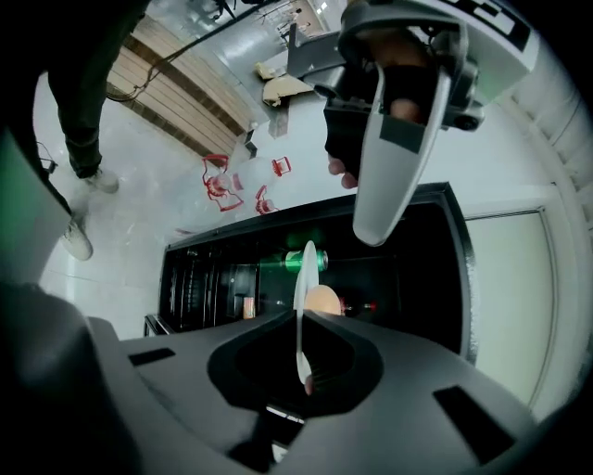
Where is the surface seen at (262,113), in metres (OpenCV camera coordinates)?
(-0.355, -1.226, 1.071)

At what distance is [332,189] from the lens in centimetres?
80.4

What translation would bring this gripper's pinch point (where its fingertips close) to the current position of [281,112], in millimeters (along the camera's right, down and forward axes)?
(-195, -1478, 1145)

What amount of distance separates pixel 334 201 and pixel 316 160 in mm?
851

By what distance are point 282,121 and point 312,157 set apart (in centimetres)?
74.1

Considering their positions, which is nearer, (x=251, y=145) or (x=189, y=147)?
(x=189, y=147)

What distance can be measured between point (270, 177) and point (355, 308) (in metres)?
0.842

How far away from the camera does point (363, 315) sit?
0.356 meters

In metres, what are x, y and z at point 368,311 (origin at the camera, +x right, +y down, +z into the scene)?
(0.199, 0.206, 0.355)

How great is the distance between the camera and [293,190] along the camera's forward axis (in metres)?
0.906

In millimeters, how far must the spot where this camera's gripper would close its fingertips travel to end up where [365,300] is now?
353

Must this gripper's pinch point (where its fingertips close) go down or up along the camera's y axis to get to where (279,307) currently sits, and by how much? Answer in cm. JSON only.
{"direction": "down", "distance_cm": 18.7}

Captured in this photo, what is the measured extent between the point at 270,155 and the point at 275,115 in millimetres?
611

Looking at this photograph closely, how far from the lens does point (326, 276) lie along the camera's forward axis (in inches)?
17.64

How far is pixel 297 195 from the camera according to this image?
0.882m

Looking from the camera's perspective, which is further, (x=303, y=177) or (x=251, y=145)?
(x=251, y=145)

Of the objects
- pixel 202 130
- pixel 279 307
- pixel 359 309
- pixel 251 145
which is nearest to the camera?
pixel 359 309

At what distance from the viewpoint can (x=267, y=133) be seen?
1112 mm

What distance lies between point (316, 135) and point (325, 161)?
317mm

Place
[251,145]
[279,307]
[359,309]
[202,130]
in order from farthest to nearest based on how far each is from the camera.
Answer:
[251,145] > [202,130] > [279,307] > [359,309]

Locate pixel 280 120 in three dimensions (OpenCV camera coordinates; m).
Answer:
(-0.199, -1.260, 1.210)

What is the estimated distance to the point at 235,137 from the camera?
3.201 ft

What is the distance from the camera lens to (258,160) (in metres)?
0.824

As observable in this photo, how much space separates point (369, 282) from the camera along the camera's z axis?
0.379 metres

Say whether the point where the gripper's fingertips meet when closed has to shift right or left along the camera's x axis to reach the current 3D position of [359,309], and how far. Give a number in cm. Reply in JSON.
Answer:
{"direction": "right", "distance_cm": 18.2}

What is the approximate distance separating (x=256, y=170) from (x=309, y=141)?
20.19 inches

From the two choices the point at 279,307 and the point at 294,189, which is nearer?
the point at 279,307
